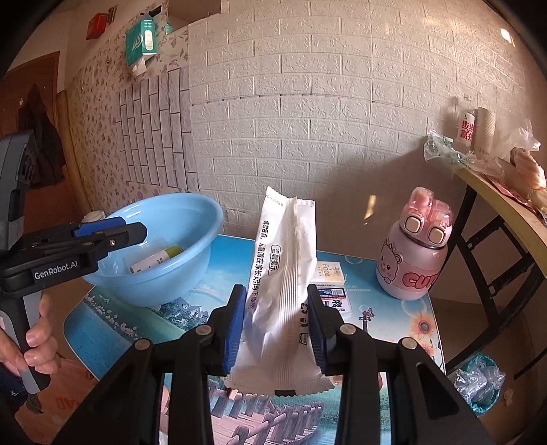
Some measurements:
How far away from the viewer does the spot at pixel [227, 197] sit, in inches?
Its depth is about 34.9in.
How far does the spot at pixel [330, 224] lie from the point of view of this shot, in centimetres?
The spot at pixel [330, 224] sits about 78.9cm away.
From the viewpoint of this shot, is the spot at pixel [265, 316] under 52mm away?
No.
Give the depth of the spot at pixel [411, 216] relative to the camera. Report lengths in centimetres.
The camera is 22.0cm from the spot at pixel [411, 216].
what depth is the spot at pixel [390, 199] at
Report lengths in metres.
0.649m from the camera.
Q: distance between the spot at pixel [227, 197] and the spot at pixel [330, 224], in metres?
Around 0.449m, point to point.
